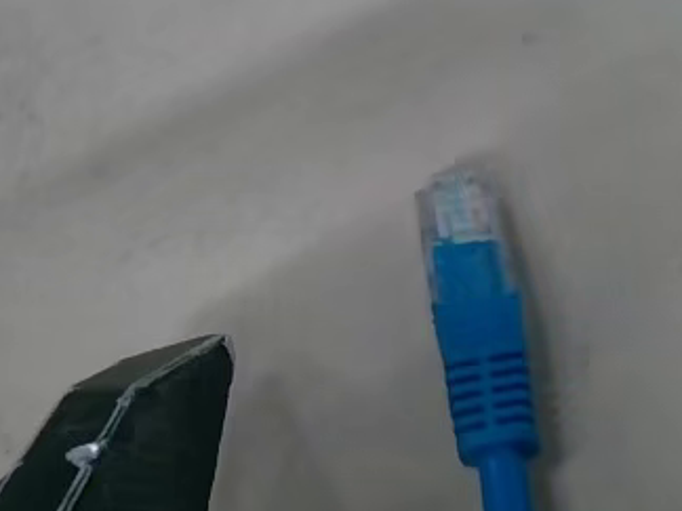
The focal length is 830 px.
The distance from the camera to point (659, 184) comes out to 11.8 cm.
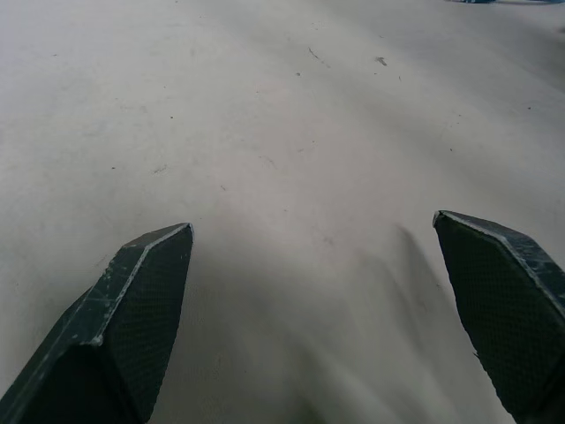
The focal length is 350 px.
The distance from the camera to point (126, 232) comes out to 10.6 cm.
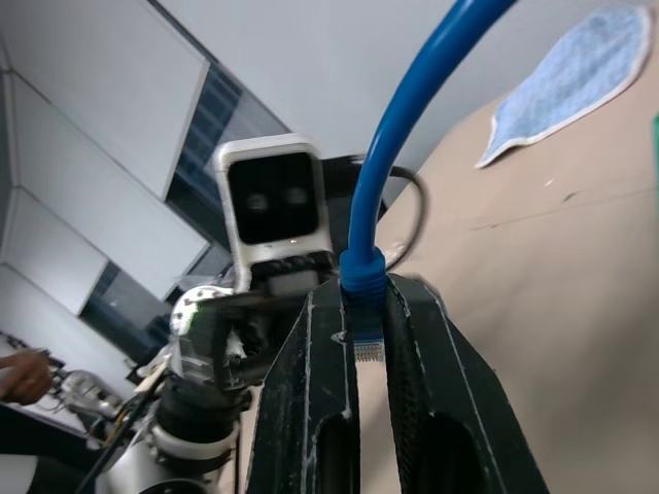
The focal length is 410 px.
The distance from the camera to point (140, 474) comes out to 26.7 cm.
